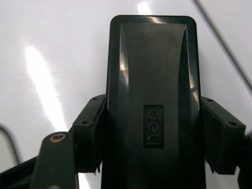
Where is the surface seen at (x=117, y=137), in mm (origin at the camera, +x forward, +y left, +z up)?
(77, 4, -19)

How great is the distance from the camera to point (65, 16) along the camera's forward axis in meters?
0.132

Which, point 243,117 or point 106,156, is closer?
point 106,156

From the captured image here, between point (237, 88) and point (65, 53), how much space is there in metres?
0.126

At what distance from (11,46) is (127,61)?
0.321 ft

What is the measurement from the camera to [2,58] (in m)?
0.127

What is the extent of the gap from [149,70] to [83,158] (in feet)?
0.158

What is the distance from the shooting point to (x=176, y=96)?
3.11 inches

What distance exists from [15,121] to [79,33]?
76mm

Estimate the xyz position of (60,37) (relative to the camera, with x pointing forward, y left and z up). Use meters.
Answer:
(0.129, 0.049, 0.042)

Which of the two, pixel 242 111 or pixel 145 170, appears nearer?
pixel 145 170

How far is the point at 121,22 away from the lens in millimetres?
88

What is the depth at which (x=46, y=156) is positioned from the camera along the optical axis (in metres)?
0.052

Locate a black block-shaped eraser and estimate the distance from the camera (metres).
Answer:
[151,78], 0.081 metres

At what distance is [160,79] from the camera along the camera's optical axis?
0.266 feet

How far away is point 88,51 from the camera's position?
4.94 inches

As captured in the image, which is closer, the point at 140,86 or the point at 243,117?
the point at 140,86

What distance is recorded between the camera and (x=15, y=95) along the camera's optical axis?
4.76 inches
